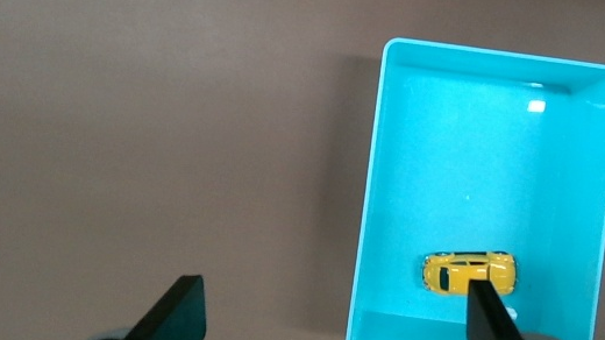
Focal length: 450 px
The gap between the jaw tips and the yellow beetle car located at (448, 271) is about 369 millimetres.
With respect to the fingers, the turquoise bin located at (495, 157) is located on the right.
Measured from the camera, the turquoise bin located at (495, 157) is 539 millimetres away.
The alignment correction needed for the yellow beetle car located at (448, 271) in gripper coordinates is 103 millimetres to the right and 143 millimetres down.
